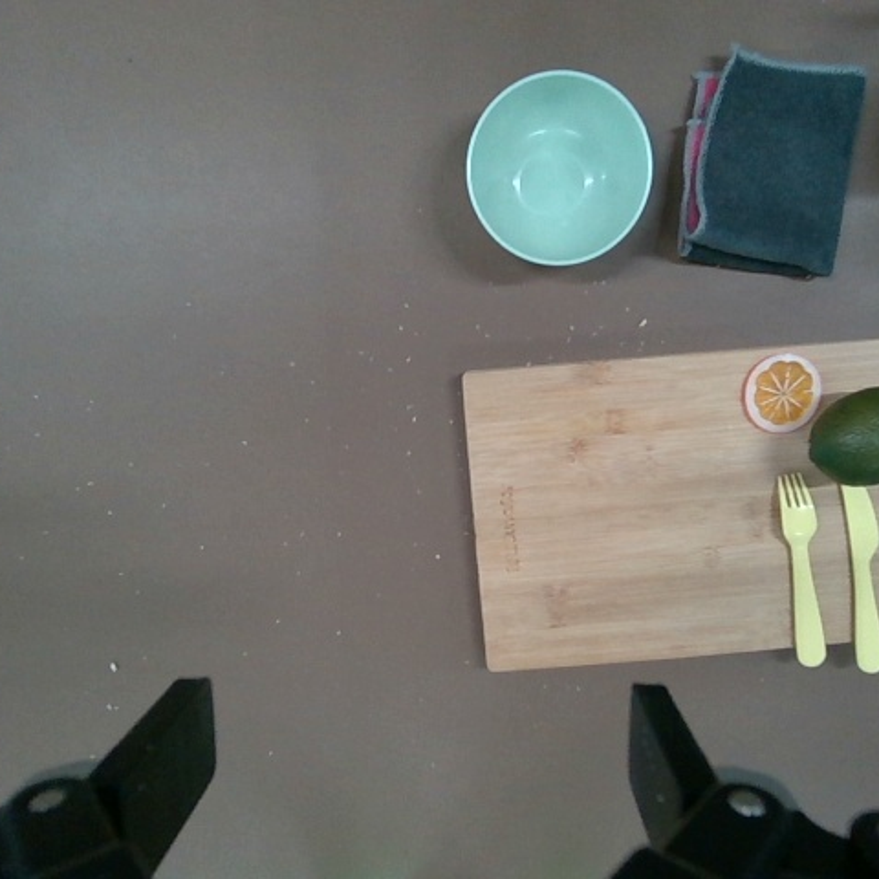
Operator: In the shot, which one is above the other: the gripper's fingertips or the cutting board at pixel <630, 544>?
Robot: The cutting board at pixel <630, 544> appears above the gripper's fingertips in the shot.
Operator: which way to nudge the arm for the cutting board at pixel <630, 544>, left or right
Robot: It's right for the cutting board at pixel <630, 544>.
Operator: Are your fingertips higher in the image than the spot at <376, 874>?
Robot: Yes.
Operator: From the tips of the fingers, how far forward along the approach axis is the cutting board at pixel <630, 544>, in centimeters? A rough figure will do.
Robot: 37 cm ahead.
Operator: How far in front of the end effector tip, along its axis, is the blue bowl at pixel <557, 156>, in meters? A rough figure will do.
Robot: 0.35 m ahead.
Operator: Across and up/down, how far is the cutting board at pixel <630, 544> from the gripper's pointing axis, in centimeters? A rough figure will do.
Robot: Go 13 cm right and 6 cm down.
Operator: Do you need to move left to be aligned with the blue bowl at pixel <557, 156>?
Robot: no
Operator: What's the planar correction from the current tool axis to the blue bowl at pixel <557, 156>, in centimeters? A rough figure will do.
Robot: It's 7 cm right and 22 cm up.
